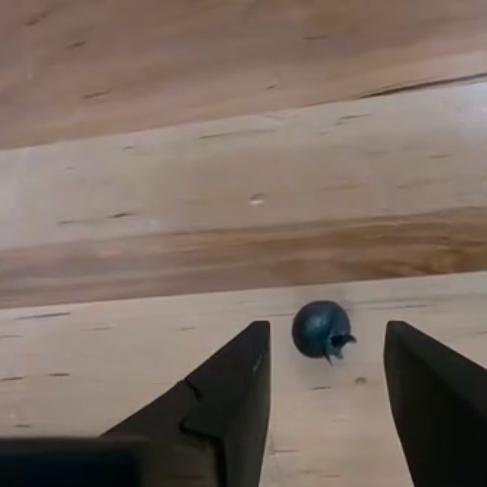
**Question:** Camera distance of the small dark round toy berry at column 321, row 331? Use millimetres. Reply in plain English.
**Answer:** About 117 mm.

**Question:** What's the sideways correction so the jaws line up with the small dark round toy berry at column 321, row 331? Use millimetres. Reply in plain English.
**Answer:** 3 mm to the left.

